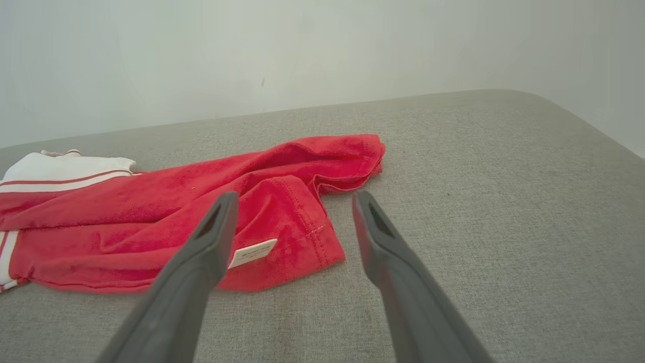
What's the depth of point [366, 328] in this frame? About 0.181 meters
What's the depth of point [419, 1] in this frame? About 0.482 meters
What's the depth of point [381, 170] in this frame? About 0.264 meters
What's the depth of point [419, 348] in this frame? About 0.060 meters
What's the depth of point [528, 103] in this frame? About 0.388 meters
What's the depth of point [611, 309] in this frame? About 0.177 meters
